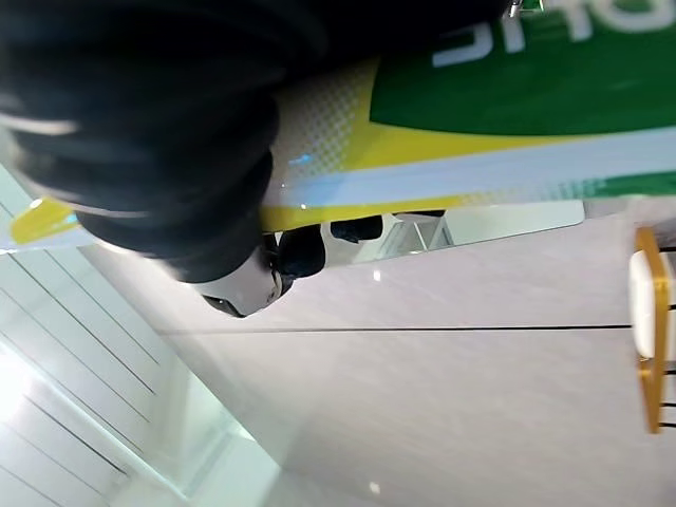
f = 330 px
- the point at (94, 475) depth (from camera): 163 centimeters
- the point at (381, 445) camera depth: 110 centimeters
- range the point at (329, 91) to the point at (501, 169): 5 centimeters
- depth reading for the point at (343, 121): 8 centimeters
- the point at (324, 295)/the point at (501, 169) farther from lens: The point at (324, 295)
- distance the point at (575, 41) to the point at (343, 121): 5 centimeters
